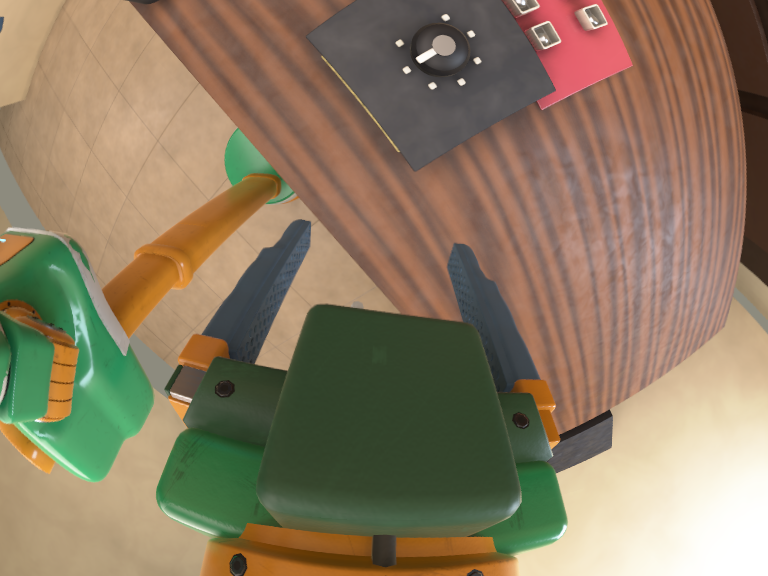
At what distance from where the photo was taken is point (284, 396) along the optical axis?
0.04m

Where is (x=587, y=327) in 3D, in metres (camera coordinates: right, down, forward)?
(0.452, 0.088, 0.547)

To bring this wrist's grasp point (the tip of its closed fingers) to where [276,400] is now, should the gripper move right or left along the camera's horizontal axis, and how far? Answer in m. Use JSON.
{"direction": "left", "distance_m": 0.021}

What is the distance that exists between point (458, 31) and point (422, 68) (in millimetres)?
60

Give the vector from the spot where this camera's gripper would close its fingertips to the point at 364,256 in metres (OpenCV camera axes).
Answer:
(-0.029, -0.025, 0.299)

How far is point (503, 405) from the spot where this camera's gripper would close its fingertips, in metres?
0.12

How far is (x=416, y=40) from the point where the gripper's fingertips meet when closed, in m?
0.24

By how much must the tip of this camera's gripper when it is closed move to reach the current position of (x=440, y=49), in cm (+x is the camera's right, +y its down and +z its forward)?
(5.9, -21.8, 6.3)

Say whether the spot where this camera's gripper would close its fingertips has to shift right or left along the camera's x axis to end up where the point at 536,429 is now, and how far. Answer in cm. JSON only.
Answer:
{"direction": "right", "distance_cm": 3.7}

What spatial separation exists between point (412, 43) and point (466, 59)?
0.197 ft

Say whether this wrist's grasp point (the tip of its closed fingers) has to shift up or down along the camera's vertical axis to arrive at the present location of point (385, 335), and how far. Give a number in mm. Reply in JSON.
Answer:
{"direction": "down", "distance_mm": 33}

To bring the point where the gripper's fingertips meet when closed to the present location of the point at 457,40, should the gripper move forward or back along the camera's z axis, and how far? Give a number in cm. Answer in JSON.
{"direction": "forward", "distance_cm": 5.8}

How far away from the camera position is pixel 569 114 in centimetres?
31.9

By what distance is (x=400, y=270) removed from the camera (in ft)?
1.57

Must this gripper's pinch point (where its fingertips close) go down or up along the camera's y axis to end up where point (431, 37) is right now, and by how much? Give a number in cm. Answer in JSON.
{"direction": "up", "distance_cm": 23.2}

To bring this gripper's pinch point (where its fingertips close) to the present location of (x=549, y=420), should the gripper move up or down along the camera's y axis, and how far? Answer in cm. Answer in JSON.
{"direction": "down", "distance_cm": 6.4}

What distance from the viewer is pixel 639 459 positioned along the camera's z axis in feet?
3.03

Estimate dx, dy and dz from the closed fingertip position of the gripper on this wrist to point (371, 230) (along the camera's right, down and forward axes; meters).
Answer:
(-0.017, -0.062, 0.274)

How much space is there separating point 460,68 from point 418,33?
0.196 ft

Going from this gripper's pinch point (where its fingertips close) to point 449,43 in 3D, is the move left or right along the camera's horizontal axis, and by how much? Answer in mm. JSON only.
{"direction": "right", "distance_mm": 68}
